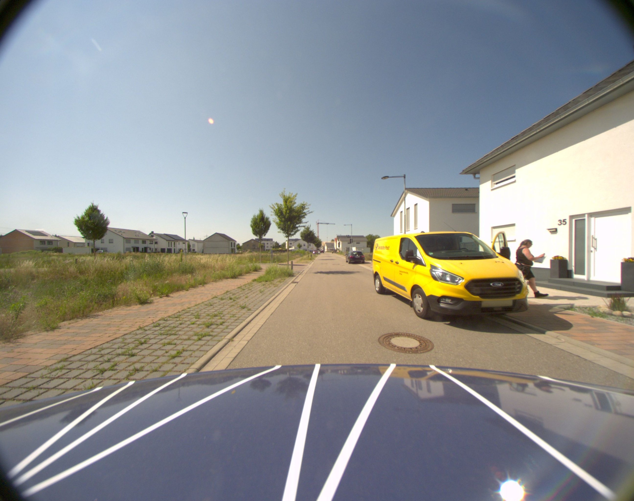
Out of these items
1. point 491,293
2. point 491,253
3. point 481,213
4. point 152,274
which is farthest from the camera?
point 481,213

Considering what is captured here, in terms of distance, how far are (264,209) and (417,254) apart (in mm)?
21824

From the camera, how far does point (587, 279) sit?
7284 millimetres

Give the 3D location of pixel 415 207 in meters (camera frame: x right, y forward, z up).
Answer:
(9.05, 20.64, 4.19)

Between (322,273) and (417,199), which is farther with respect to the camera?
(417,199)

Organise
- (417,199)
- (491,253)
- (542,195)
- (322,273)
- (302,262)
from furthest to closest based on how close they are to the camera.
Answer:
(302,262) → (417,199) → (322,273) → (542,195) → (491,253)

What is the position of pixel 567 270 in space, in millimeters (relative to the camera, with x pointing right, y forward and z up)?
(8676, 7740, -598)

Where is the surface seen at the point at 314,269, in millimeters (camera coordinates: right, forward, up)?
(-370, 19834, -1458)

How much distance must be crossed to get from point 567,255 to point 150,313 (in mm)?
13402

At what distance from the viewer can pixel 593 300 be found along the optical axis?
6167 mm

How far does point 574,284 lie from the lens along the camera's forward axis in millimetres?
7489

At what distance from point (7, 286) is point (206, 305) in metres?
15.1

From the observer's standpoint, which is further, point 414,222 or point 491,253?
point 414,222

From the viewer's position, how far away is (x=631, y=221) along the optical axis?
247 inches

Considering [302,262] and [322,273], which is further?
[302,262]

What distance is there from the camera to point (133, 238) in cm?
7820

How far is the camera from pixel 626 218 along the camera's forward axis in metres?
6.39

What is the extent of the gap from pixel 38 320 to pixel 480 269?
30.7ft

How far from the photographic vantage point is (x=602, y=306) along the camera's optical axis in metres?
5.69

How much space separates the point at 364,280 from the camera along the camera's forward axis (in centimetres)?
1208

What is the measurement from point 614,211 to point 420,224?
13.1 meters

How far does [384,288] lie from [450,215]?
1402 centimetres

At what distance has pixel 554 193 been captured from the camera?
27.1ft
